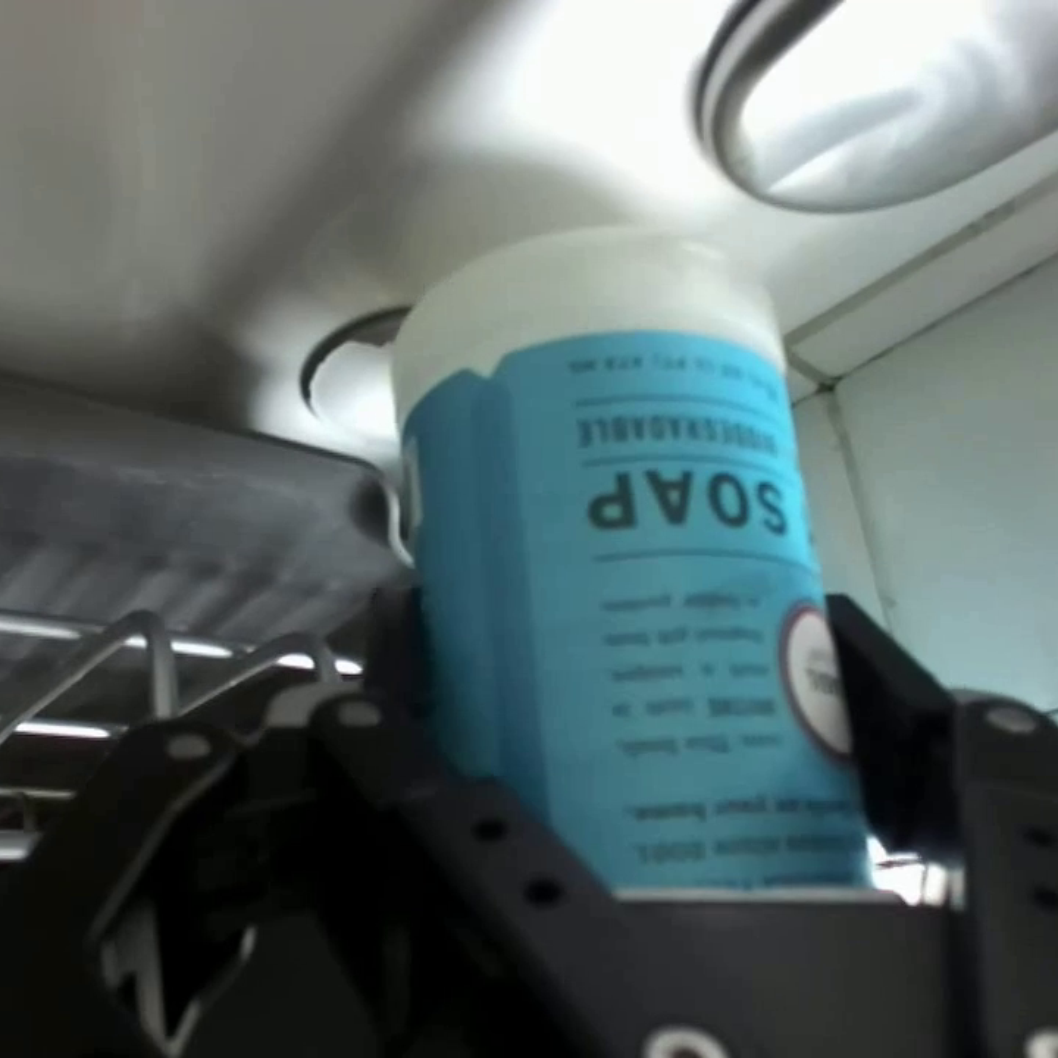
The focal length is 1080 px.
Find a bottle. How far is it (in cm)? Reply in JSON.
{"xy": [638, 688], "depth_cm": 13.4}
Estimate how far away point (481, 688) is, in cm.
14.2
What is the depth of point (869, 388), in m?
0.210
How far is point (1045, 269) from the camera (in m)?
0.185
